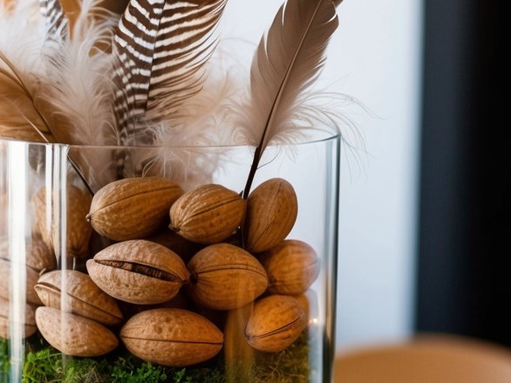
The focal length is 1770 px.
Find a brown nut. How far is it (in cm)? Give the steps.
Location: (137, 272)
Endpoints: (86, 266), (187, 277)
Size in pixels = sqrt((187 - 86)**2 + (277 - 266)**2) = 102 px
Real size ~ 4.3 cm
Distance = focal length * real size / size in pixels = 1770 * 4.3 / 102 = 74.6 cm
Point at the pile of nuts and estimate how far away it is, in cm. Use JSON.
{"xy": [164, 319], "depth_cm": 74.4}
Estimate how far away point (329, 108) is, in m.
0.79
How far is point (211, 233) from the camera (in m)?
0.75
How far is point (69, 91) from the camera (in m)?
0.77
